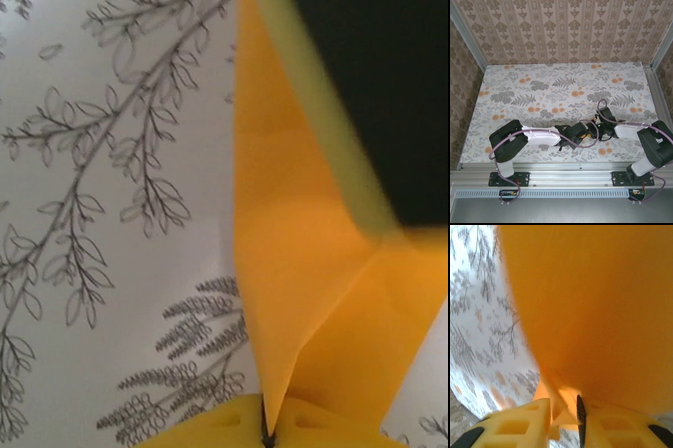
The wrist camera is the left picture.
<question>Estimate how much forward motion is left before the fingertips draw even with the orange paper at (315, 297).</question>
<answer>0.4 inches</answer>
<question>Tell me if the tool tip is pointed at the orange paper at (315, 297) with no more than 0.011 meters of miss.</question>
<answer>No</answer>
